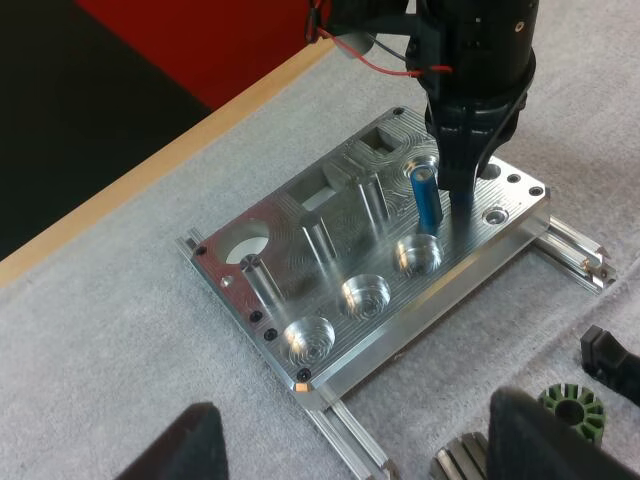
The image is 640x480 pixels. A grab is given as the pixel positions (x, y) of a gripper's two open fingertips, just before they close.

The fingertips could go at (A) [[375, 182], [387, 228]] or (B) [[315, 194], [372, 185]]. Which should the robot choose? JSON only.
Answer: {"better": "A", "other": "misses"}

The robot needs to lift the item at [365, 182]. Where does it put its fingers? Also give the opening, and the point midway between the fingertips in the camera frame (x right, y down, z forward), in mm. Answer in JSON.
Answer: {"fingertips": [[355, 207], [395, 207]], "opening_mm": 32, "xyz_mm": [33, -34, 467]}

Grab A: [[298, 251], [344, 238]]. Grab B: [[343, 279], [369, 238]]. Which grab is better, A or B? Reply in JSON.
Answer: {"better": "A", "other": "misses"}

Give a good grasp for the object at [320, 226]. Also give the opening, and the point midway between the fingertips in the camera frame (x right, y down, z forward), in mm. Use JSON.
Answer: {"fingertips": [[297, 256], [345, 236]], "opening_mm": 38, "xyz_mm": [-8, -3, 454]}

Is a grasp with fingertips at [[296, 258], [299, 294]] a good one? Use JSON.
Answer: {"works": false, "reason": "misses"}

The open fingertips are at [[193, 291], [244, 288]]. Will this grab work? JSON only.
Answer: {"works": false, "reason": "finger_hits_object"}

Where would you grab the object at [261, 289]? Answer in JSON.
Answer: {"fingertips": [[242, 301], [286, 273]]}

